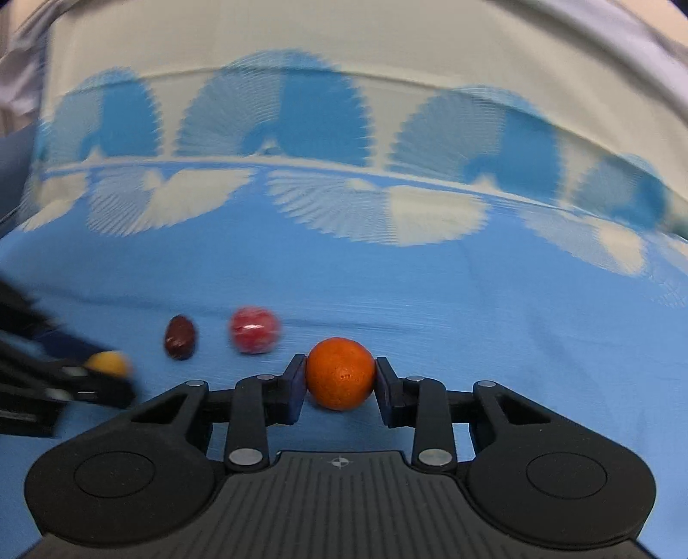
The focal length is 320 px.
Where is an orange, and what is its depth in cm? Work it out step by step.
Position in the image: (340, 367)
Endpoints: (340, 337), (340, 410)
Size in pixels = 410 - 337 = 73 px
Real size: about 3.2 cm
Depth = focal length * real size / size in pixels = 320 * 3.2 / 73 = 14.0 cm
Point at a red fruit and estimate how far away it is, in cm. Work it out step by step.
Position in the image: (254, 327)
Endpoints: (254, 306), (254, 353)
Size in pixels = 353 - 306 = 47 px
Real size: about 2.9 cm
Depth = focal length * real size / size in pixels = 320 * 2.9 / 47 = 19.7 cm
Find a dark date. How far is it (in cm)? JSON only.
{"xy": [180, 334], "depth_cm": 18.7}
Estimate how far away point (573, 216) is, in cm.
38.2
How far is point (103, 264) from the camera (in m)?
0.263
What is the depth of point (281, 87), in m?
0.361
